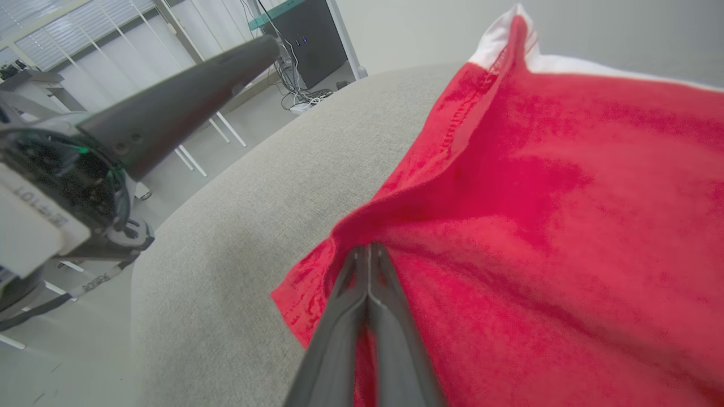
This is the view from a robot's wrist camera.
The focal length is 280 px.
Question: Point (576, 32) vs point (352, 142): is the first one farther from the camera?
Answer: Yes

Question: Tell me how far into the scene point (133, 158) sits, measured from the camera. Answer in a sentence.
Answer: I'd say 9.7 cm.

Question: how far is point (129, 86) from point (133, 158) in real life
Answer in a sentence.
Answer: It comes to 283.8 cm.

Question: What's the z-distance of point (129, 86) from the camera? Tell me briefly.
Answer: Around 210.7 cm.

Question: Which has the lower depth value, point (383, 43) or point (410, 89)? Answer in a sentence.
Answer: Point (410, 89) is nearer the lens.

